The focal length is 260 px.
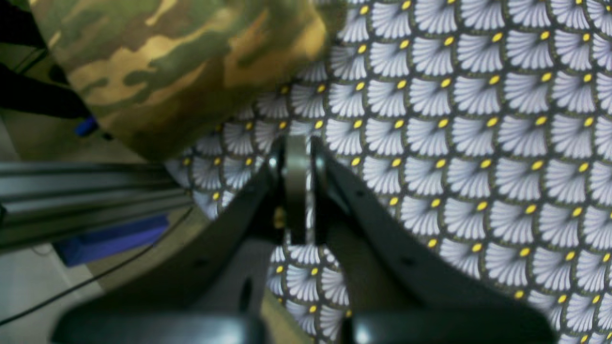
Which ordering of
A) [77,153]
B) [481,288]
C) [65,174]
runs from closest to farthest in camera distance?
1. [481,288]
2. [65,174]
3. [77,153]

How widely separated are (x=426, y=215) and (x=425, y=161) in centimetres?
3.8

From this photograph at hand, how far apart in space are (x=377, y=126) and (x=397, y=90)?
28mm

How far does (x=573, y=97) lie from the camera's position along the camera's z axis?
16.5 centimetres

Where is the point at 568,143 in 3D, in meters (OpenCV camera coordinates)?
(0.168, -0.019, 0.166)

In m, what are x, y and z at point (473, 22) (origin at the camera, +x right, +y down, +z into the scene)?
(0.112, -0.101, 0.175)

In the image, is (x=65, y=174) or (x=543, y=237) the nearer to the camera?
(x=543, y=237)

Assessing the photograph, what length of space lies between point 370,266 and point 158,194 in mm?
348

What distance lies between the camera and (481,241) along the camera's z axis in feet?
0.582

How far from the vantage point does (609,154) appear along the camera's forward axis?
0.162 meters

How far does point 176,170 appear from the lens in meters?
0.222

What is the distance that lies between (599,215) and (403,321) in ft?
0.702

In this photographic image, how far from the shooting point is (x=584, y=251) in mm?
165

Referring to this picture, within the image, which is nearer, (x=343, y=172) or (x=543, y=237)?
(x=343, y=172)

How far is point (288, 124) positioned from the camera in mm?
201

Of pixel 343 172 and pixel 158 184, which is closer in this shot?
pixel 343 172

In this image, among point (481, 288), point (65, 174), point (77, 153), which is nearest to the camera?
point (481, 288)

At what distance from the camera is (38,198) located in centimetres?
22.5

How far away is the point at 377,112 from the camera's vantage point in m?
0.188

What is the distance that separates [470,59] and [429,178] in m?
0.085

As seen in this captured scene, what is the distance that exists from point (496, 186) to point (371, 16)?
0.146m

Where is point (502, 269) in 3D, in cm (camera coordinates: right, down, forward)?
(13.2, 6.5, 17.5)

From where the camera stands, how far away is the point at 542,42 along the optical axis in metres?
0.168
